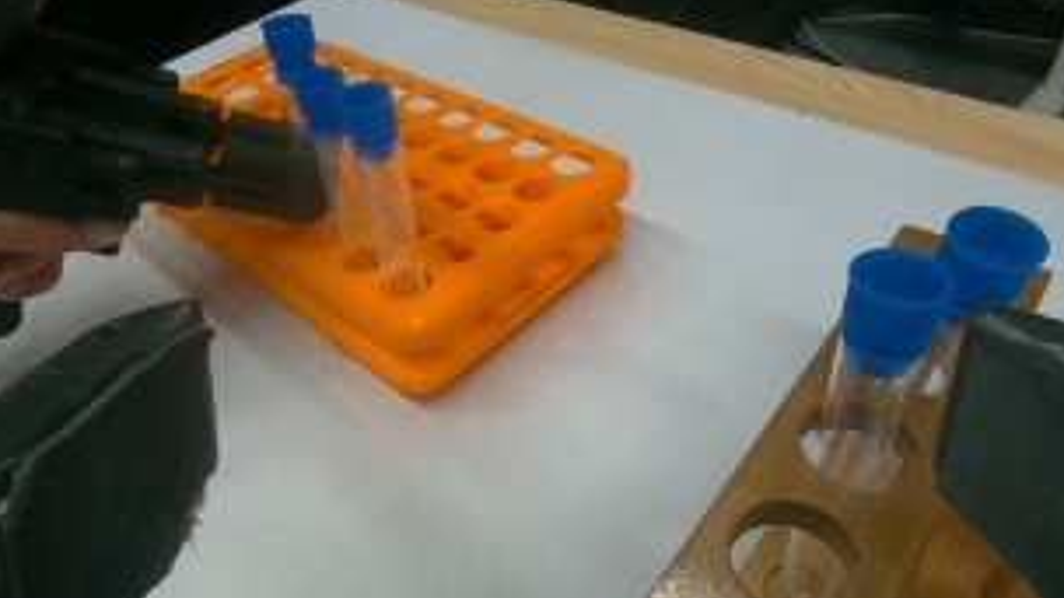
Q1. If I crop a thin strip at a time from the left side, which of the blue cap near (901,285) or the blue-capped tube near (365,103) stays in the picture longer?
A1. The blue cap

Q2. If the blue cap near (901,285) were pulled directly toward the blue-capped tube, would it move to the left or right in the image?
A2. Left

Q3. Tearing strips off a print of this image starting at its top, which of the blue cap near (901,285) or the blue-capped tube is torn away first?
A3. The blue-capped tube

